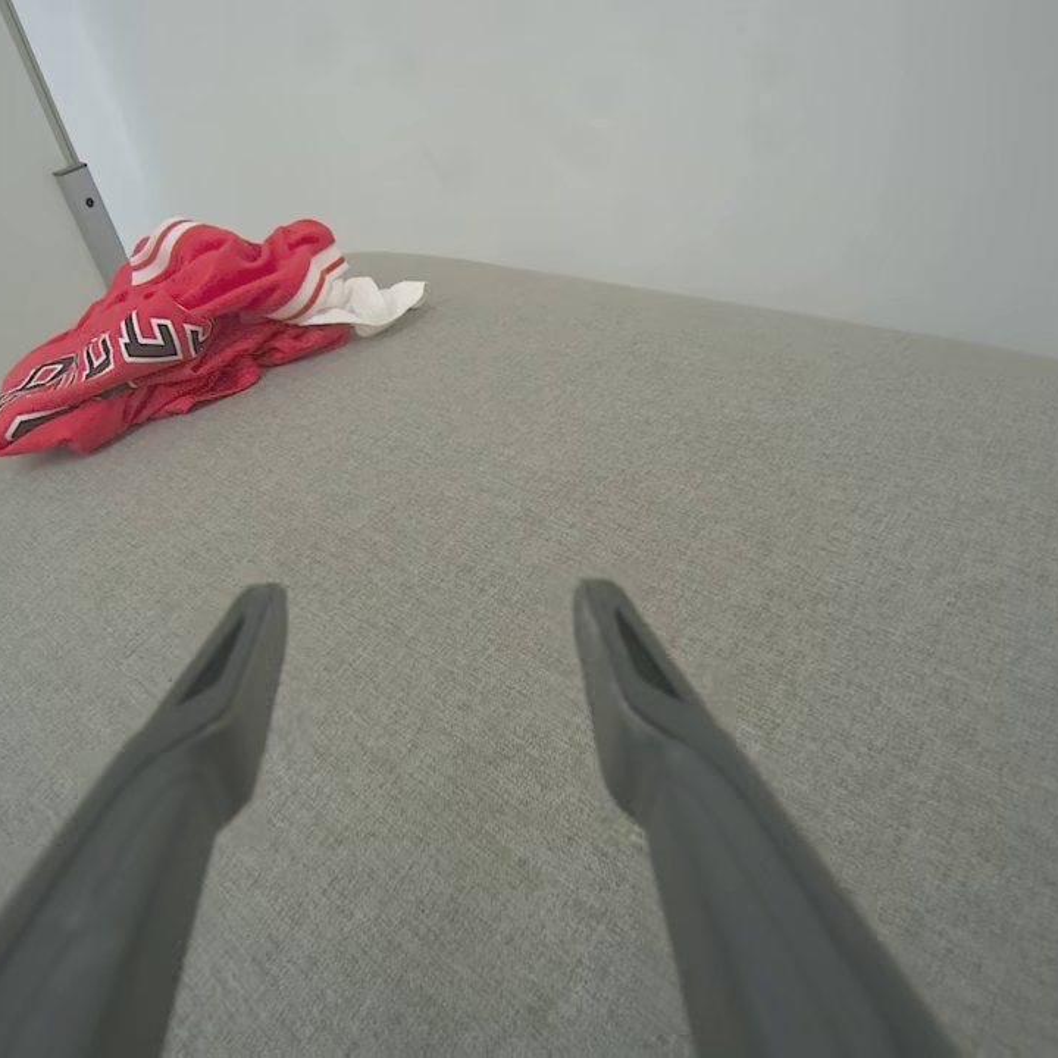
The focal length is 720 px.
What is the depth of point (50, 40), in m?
0.850
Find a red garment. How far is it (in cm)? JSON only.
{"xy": [182, 332], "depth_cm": 34.8}
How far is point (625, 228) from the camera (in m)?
0.575
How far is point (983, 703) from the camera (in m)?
0.176
